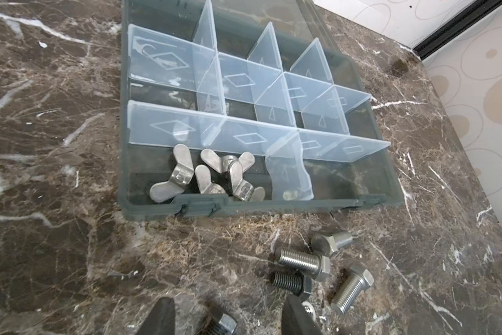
(1) depth of the black hex-head screw near column 221, row 326
Solution: 17.7 cm
(2) Tool frame: the black hex-head screw near column 221, row 326's up/down offset from the tool axis?
Solution: 8.5 cm down
(3) how much to nudge the hand left or right for the black hex-head screw near column 221, row 326
Solution: 0.4 cm to the left
